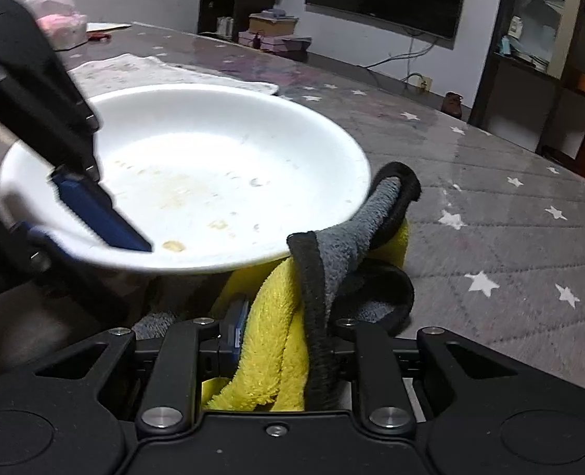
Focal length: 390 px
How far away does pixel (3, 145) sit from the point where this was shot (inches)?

10.6 in

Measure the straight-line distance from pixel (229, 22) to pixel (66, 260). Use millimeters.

2777 mm

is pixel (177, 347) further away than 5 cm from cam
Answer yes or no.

yes

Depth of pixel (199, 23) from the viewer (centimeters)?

252.3 cm

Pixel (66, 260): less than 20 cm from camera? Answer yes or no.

yes

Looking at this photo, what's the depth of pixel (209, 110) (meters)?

0.291 m

